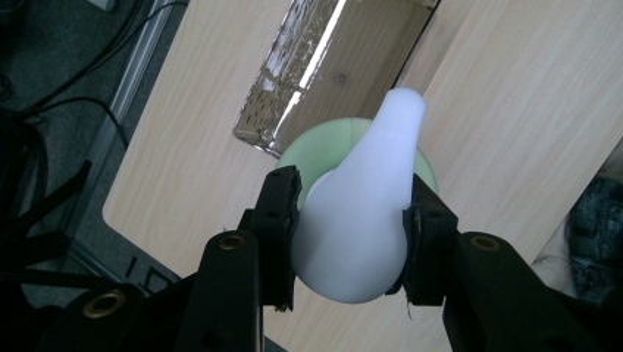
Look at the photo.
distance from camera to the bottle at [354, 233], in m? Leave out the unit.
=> 0.087
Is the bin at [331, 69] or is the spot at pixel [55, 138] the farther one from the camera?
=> spot at pixel [55, 138]
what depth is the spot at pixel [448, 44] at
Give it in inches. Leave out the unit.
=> 16.1
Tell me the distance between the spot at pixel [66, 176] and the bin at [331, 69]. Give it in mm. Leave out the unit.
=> 1365
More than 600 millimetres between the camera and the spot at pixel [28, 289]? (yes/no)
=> yes
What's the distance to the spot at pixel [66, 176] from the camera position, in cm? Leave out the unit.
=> 131.1
